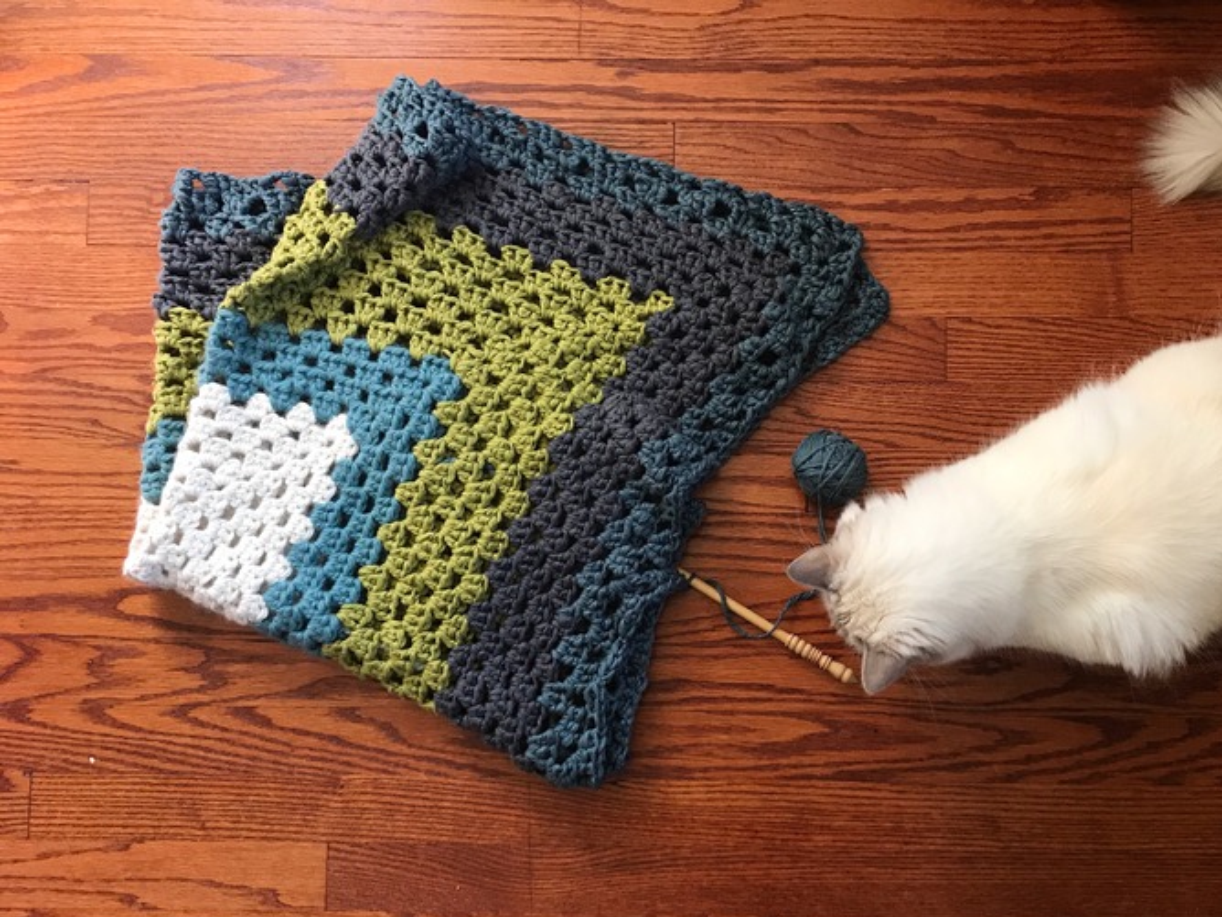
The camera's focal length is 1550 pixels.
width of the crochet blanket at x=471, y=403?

63.6 cm

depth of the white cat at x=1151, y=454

112.7 cm

